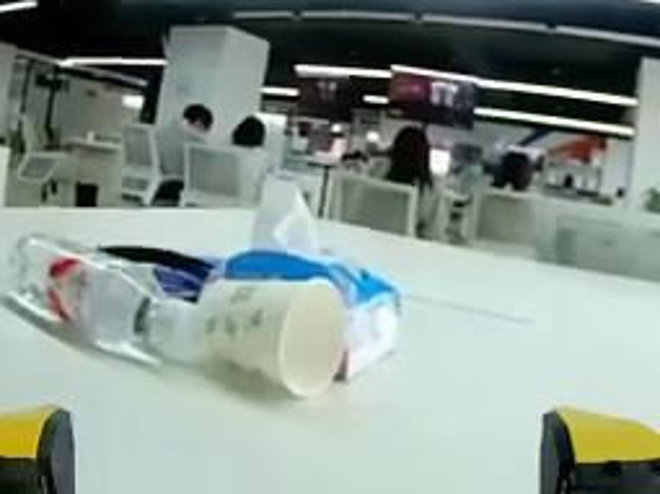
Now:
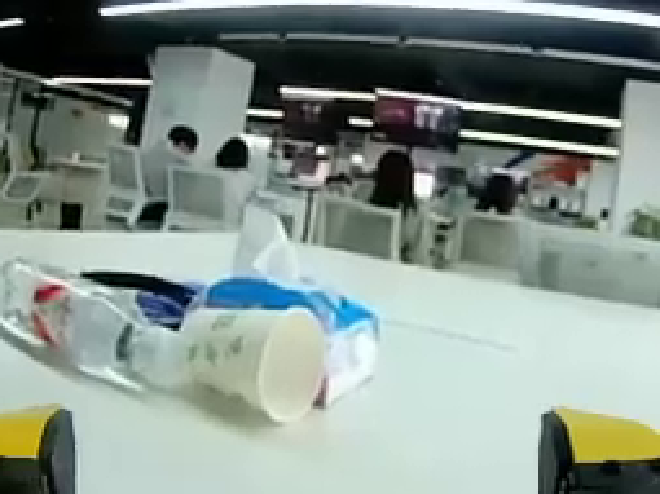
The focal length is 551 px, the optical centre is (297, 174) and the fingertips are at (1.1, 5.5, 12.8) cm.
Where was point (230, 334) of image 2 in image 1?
[249, 306]
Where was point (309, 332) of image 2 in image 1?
[329, 304]
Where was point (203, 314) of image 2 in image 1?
[221, 286]
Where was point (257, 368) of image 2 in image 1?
[277, 342]
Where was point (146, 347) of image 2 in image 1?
[163, 321]
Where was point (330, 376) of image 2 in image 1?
[350, 350]
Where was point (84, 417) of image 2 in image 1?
[97, 397]
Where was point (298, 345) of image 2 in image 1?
[319, 318]
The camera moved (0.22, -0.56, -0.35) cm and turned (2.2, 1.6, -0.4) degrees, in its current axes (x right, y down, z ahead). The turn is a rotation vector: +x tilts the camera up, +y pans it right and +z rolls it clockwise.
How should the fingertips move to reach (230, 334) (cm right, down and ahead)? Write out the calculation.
Match in image 1: (249, 306)
Lens distortion: small
With the camera's turn undone = (249, 306) rotated by (-2.2, -1.6, 0.4) degrees = (232, 329)
Disparity in y = 329 - 334 = -5 px, too small to triangulate
Depth by eye ≈ 34.1 cm
Right of the camera ≈ -4.3 cm
Down from the camera ≈ 10.3 cm
Offset = (right, down, depth) - fingertips = (-4.3, 10.3, 34.1) - (1.1, 5.5, 12.8) = (-5.4, 4.8, 21.3) cm
Between the fingers? no
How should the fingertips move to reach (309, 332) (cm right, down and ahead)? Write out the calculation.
Match in image 1: (329, 304)
Lens distortion: small
With the camera's turn undone = (329, 304) rotated by (-2.2, -1.6, 0.4) degrees = (313, 327)
Disparity in y = 327 - 332 = -5 px, too small to triangulate
Depth by eye ≈ 34.8 cm
Right of the camera ≈ 0.8 cm
Down from the camera ≈ 10.3 cm
Offset = (right, down, depth) - fingertips = (0.8, 10.3, 34.8) - (1.1, 5.5, 12.8) = (-0.3, 4.8, 22.0) cm
Between the fingers? no
